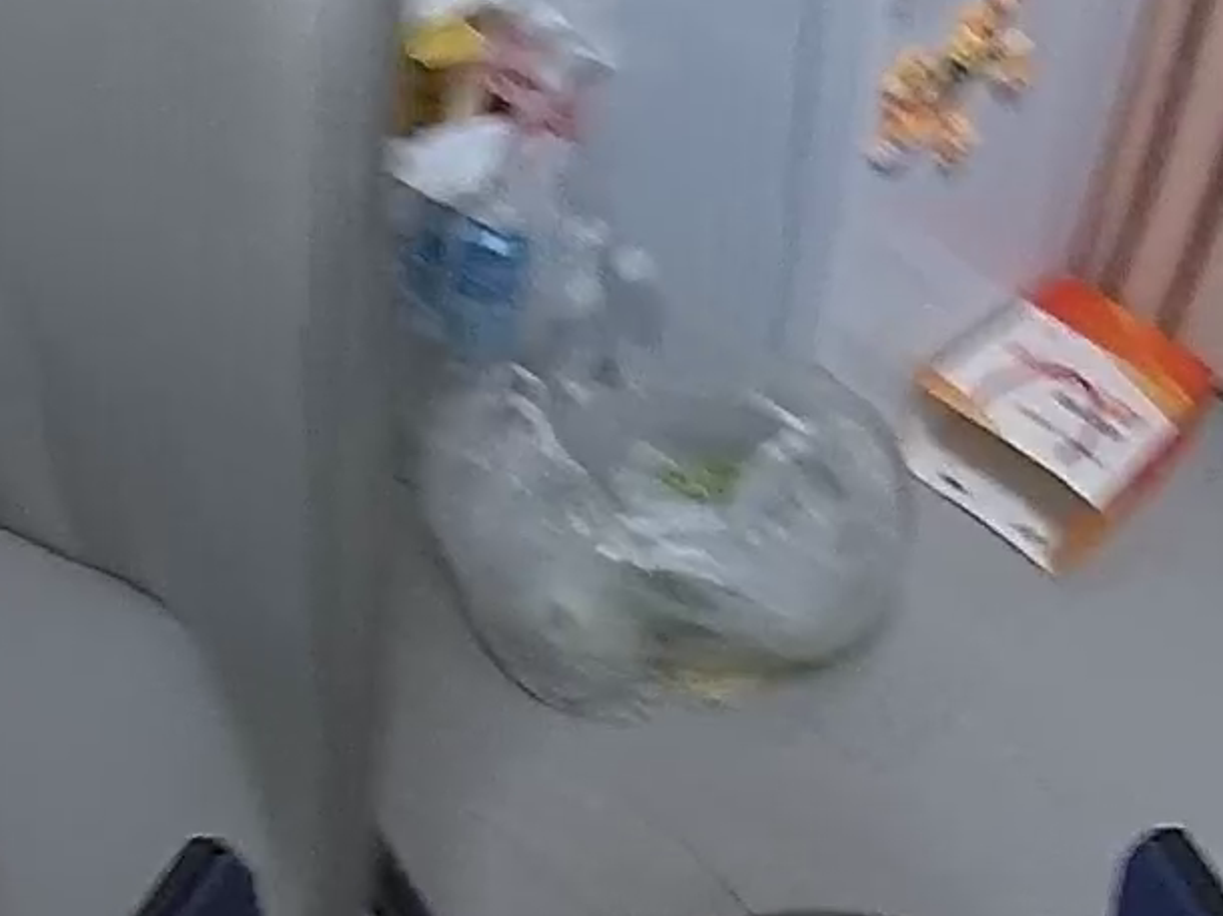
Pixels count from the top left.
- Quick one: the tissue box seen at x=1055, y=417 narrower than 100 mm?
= Nope.
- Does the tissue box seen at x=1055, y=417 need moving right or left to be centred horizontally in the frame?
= left
